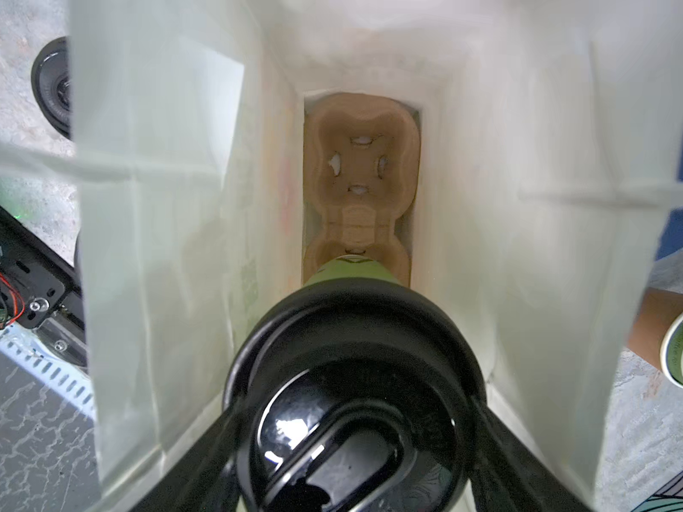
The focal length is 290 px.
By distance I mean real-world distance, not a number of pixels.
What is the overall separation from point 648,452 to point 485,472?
545 mm

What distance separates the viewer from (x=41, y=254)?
0.327m

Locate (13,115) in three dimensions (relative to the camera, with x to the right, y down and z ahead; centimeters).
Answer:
(-32.6, -13.1, 30.2)

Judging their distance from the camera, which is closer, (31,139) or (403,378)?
(403,378)

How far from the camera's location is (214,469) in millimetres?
68

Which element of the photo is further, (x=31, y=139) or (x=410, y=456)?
(x=31, y=139)

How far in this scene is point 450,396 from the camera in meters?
0.078

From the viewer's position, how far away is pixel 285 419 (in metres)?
0.080

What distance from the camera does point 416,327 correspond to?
0.087 meters

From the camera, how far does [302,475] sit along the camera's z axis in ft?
0.264

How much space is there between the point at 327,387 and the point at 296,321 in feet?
0.068

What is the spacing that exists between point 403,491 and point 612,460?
520 mm

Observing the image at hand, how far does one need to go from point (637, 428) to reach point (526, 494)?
0.521m

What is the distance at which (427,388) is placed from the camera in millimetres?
78

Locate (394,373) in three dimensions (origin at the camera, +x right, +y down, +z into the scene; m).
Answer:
(0.015, 0.030, 0.078)

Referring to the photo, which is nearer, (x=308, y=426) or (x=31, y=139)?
(x=308, y=426)

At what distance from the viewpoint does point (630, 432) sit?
0.383 meters

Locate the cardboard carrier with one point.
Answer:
[360,145]
